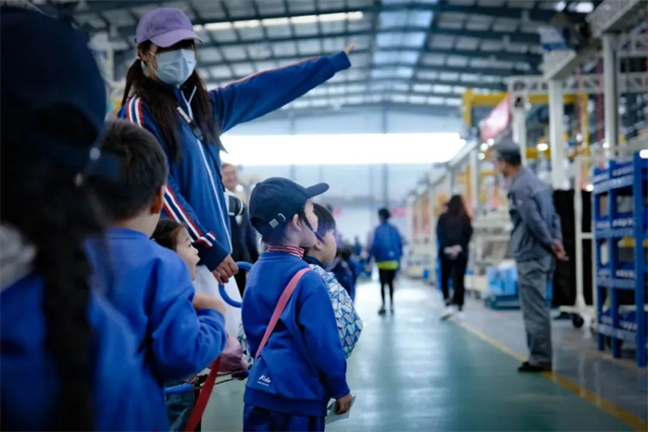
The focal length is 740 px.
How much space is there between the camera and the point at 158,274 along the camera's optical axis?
1368 mm

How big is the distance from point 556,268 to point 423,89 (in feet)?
92.2

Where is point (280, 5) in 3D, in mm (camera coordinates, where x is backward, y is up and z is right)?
(-21812, 6197, -1294)

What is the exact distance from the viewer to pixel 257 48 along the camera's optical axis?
26750 mm

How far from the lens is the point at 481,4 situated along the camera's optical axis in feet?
73.1

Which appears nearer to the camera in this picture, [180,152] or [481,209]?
[180,152]

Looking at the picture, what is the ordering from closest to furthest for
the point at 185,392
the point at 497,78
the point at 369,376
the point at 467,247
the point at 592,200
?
the point at 185,392 < the point at 369,376 < the point at 592,200 < the point at 467,247 < the point at 497,78

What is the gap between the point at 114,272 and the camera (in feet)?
2.93

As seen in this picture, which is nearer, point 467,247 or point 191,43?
point 191,43

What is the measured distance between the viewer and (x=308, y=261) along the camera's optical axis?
3.25 meters

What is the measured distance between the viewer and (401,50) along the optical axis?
1174 inches

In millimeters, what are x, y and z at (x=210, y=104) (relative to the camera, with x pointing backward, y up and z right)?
(-2824, 425, -432)

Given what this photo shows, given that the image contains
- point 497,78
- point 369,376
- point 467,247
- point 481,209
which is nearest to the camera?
point 369,376

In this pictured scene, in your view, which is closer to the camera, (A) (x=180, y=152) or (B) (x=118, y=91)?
(A) (x=180, y=152)

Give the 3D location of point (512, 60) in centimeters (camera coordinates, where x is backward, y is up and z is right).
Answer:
(-2730, 571, 694)

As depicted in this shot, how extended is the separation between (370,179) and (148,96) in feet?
127

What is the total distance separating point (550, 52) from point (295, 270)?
922 cm

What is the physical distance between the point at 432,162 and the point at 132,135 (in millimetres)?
39255

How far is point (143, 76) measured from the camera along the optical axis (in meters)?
2.72

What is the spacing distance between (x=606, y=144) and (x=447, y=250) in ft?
9.39

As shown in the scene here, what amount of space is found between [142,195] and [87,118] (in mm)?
550

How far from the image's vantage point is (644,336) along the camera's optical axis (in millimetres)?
6020

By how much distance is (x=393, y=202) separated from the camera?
135ft
